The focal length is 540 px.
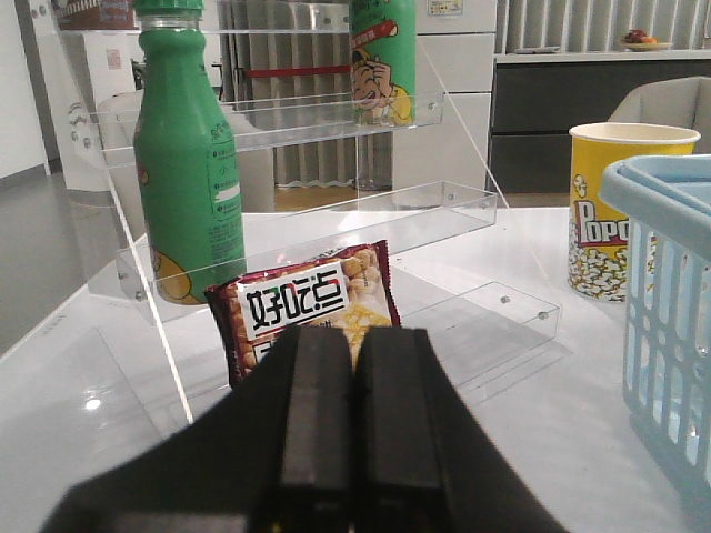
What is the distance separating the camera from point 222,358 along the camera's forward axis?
0.506 metres

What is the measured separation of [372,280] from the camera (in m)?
0.407

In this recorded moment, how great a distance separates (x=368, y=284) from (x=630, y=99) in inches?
59.76

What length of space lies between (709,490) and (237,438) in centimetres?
33.8

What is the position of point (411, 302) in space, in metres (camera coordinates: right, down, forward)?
(0.061, 0.067, 0.604)

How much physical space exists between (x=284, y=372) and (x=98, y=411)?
1.338 feet

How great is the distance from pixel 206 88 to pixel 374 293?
186 mm

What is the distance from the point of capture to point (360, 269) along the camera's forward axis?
40.2 cm

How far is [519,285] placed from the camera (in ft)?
2.109

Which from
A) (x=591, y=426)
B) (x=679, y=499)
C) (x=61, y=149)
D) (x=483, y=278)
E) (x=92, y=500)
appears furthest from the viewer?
(x=483, y=278)

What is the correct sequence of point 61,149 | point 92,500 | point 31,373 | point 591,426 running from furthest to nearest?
point 31,373 → point 61,149 → point 591,426 → point 92,500

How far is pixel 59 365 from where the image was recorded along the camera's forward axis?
502 mm

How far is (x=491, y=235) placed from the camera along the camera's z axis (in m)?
0.806

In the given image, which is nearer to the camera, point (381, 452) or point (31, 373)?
point (381, 452)

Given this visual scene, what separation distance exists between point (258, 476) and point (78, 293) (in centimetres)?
66.9

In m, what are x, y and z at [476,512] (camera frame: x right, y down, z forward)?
(0.014, 0.033, 0.066)

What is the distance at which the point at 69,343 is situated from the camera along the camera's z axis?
0.539 metres

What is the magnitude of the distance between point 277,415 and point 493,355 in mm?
443

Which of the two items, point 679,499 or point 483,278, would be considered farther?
point 483,278

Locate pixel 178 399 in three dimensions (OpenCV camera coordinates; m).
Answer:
(-0.146, 0.129, 0.449)

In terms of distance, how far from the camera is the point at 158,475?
66mm

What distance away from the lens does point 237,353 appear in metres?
0.350

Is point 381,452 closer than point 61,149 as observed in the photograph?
Yes
